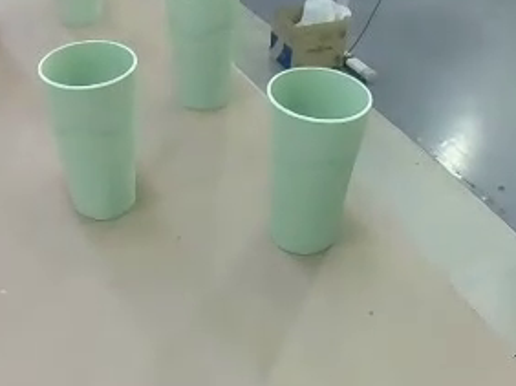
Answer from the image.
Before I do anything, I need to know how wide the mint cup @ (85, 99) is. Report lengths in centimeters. 7.4 cm, roughly.
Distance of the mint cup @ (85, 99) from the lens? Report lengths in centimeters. About 53.7 cm.
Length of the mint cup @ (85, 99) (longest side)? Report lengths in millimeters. close to 174 mm
